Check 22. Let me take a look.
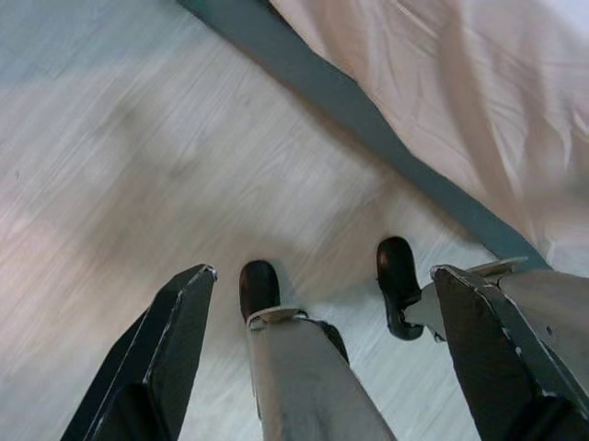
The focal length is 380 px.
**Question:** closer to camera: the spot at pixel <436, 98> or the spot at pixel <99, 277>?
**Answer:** Between the spot at pixel <99, 277> and the spot at pixel <436, 98>, the nearer to the camera turns out to be the spot at pixel <436, 98>.

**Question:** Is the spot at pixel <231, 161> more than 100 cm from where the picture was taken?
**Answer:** No.

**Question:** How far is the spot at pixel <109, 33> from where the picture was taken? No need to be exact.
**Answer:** The depth of the spot at pixel <109, 33> is 66 cm.

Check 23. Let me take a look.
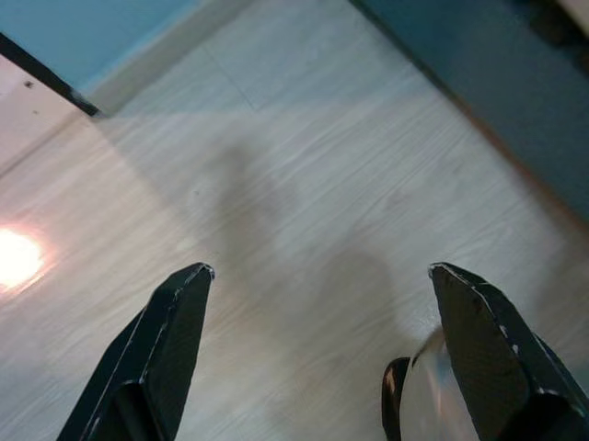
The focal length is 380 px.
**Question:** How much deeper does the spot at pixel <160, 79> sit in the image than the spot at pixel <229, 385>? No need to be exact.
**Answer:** In this image, the spot at pixel <160, 79> is behind the spot at pixel <229, 385> by roughly 10 cm.

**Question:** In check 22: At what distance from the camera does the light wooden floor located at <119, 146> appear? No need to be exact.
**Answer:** Relative to the camera, the light wooden floor located at <119, 146> sits at a depth of 65 cm.

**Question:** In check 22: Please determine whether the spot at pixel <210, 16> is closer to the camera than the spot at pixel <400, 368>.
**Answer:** Yes.

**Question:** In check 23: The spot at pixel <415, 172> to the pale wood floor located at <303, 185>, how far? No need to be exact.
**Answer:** From the spot at pixel <415, 172> to the pale wood floor located at <303, 185> it is 17 cm.

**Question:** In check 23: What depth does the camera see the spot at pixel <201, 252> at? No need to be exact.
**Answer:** The spot at pixel <201, 252> appears at a camera distance of 59 cm.

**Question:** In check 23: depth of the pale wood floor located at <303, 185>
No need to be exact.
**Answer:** The pale wood floor located at <303, 185> sits 60 cm from the camera.

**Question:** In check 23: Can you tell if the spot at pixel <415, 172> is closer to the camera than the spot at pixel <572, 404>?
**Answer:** No.

